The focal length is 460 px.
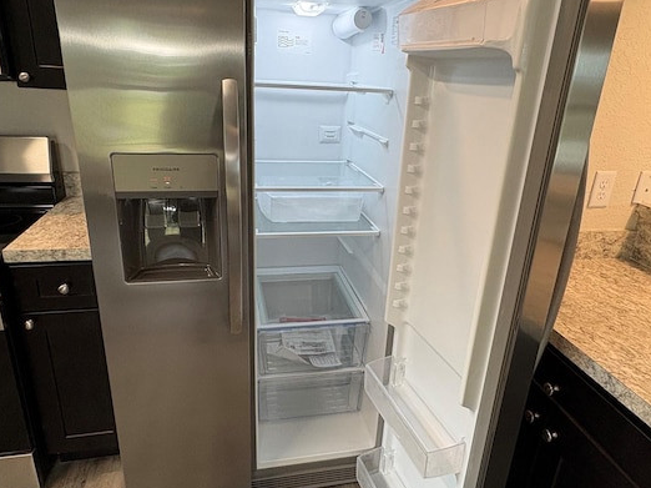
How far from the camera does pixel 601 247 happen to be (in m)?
1.51

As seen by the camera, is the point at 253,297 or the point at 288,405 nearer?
the point at 253,297

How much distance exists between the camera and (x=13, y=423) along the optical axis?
5.24 feet

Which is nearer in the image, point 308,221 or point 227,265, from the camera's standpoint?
point 227,265

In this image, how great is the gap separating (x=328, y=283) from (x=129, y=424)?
3.51ft

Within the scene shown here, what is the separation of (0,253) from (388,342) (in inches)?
49.9

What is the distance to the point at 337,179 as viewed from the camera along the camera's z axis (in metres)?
1.99

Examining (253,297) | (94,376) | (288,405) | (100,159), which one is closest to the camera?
(100,159)

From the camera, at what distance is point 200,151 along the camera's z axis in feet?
3.90

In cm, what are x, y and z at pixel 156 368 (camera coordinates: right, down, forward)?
(-51, 38, 140)

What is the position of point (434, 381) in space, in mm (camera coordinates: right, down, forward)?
(307, 386, 1298)

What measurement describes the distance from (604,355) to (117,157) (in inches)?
47.9

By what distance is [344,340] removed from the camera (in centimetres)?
189

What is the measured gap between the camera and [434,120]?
1.22 m

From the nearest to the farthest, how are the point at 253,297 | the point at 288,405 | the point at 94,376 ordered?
the point at 253,297 < the point at 94,376 < the point at 288,405

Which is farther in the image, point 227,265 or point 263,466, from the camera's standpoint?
point 263,466

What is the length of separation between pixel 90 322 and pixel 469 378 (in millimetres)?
1246

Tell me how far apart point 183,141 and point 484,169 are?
74 cm

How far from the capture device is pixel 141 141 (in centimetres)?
115

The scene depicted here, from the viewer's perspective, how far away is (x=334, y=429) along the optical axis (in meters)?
1.92

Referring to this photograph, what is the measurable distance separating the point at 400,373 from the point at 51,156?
159cm

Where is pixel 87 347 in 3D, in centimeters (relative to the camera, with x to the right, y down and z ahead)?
(-82, 36, 159)

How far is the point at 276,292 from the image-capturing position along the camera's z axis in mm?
2152
